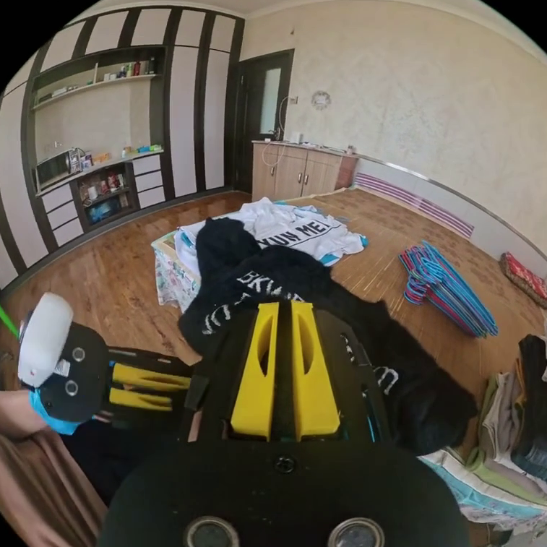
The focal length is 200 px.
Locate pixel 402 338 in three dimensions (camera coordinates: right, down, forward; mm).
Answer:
(300, 142, 392)

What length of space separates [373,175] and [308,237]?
177.5cm

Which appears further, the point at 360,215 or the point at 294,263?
the point at 360,215

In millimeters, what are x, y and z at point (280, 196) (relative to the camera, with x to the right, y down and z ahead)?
(74, -982, 2499)

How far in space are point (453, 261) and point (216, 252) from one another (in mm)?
1385

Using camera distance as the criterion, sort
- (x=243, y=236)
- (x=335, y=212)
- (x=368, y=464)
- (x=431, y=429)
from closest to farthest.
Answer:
1. (x=368, y=464)
2. (x=431, y=429)
3. (x=243, y=236)
4. (x=335, y=212)

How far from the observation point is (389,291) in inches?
25.45

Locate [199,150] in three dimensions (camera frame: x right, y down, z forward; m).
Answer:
(-1.182, -1.999, 2.875)

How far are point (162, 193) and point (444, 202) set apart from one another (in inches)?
143.96

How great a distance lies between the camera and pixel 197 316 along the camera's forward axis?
1.653 feet

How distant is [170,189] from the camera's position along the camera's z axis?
2850 millimetres

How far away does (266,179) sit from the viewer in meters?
2.525

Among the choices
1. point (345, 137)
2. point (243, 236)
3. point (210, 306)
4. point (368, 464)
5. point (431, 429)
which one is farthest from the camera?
point (345, 137)

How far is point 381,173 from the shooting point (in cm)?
195.3

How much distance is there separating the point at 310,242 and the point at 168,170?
2.903 metres

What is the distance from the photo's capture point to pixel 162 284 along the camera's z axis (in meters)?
0.897

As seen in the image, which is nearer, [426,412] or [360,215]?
[426,412]

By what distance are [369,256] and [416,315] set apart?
1.158ft

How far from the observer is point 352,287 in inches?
25.17

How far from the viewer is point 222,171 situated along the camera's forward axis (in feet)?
11.112

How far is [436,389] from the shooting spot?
289 millimetres

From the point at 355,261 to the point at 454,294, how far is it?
398 millimetres

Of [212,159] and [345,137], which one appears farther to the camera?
[212,159]
